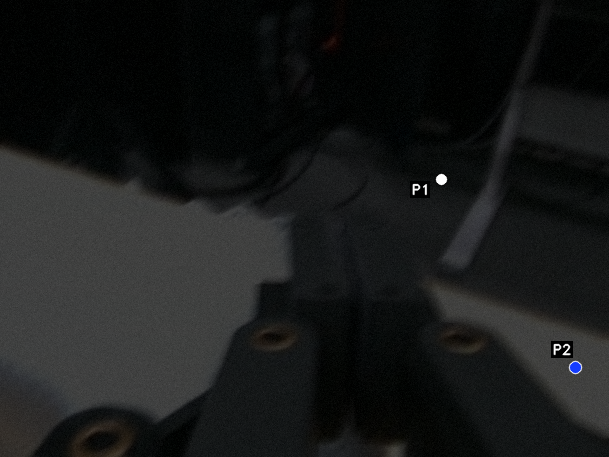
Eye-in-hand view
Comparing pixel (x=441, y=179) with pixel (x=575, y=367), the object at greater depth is pixel (x=441, y=179).
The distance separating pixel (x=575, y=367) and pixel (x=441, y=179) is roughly 1.44 metres.
